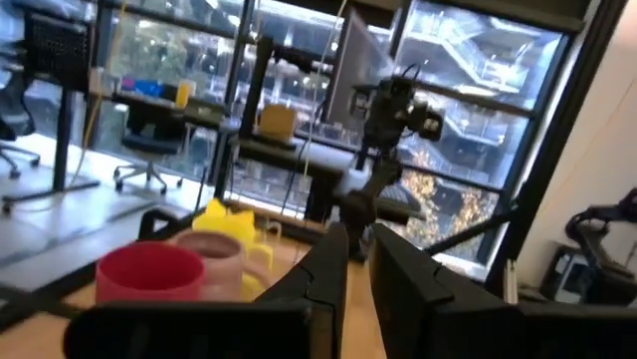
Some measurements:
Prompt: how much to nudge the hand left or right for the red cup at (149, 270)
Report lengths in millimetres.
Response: left 164 mm

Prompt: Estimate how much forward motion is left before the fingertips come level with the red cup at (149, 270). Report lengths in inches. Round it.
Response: 6 in

